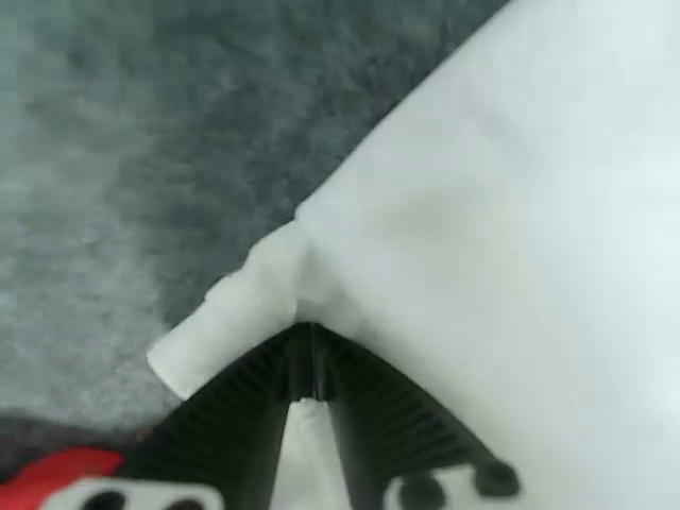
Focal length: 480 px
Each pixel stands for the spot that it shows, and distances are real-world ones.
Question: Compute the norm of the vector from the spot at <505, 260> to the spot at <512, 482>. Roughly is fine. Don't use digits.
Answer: Five centimetres.

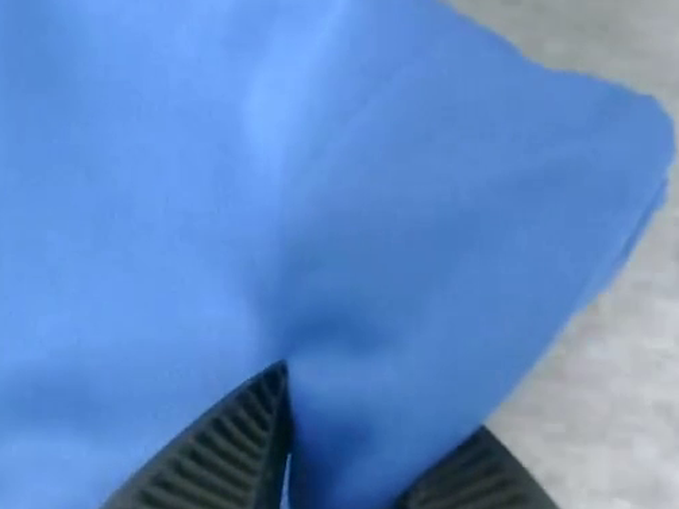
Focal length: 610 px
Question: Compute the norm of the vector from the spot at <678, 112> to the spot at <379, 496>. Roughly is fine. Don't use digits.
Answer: Twelve centimetres.

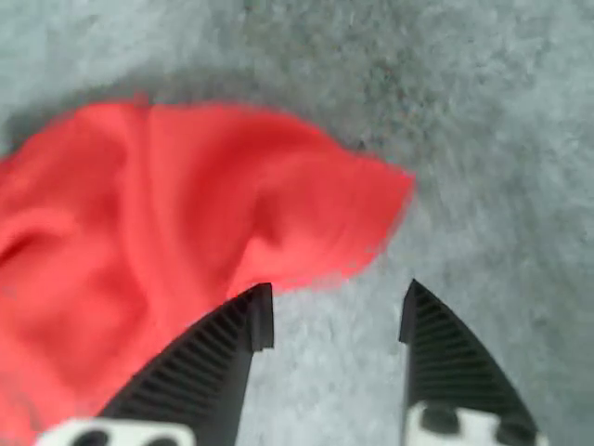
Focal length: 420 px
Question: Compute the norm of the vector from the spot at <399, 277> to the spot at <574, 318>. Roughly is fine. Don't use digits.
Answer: Seven centimetres.

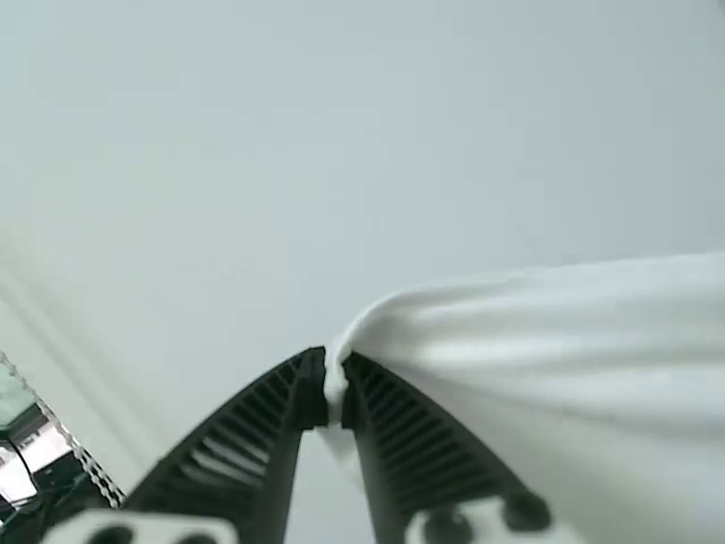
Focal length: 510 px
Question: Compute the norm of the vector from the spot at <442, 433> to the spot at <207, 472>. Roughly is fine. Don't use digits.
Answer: Four centimetres.

